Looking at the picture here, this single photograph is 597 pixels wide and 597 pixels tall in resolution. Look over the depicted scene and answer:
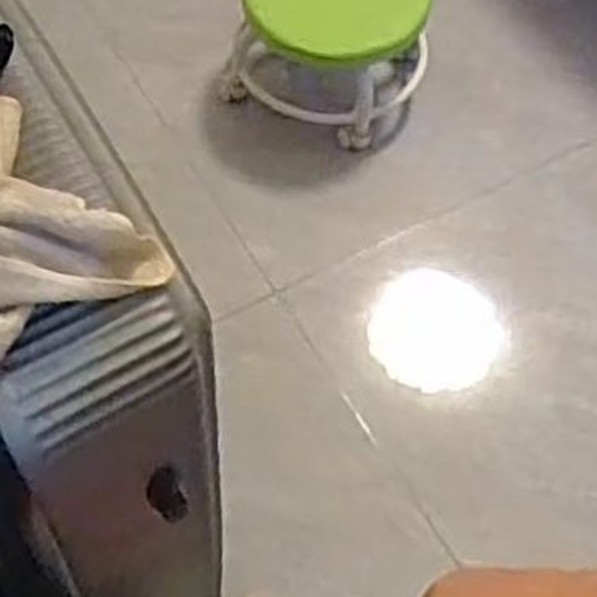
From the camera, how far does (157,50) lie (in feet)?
5.359

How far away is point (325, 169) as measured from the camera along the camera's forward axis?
1457 millimetres

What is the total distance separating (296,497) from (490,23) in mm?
874

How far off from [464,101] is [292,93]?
261 millimetres

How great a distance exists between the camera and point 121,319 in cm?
45.3

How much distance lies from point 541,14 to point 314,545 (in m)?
1.000

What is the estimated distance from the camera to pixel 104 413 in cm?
44.8

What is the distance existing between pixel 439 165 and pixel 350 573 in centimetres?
60.3

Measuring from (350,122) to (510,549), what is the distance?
0.612 meters

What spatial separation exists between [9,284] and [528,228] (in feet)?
3.649

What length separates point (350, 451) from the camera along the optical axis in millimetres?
1255

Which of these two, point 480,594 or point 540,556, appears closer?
point 480,594

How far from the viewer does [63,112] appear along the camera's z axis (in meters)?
0.527

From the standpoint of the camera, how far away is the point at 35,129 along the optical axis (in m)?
0.513

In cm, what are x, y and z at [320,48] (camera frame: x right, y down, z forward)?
(3.0, -34.4, 135.8)

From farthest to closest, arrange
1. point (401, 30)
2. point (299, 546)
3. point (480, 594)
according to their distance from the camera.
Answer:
1. point (401, 30)
2. point (299, 546)
3. point (480, 594)

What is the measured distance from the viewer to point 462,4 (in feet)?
5.423

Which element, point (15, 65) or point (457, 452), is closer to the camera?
point (15, 65)

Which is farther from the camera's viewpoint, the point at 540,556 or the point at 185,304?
the point at 540,556

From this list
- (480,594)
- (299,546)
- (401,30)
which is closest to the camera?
(480,594)

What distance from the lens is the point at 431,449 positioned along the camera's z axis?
1.271 m

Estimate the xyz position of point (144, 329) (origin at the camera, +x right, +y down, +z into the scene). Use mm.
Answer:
(-71, 14, 457)

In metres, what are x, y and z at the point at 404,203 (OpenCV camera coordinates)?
(0.149, -0.137, 1.444)
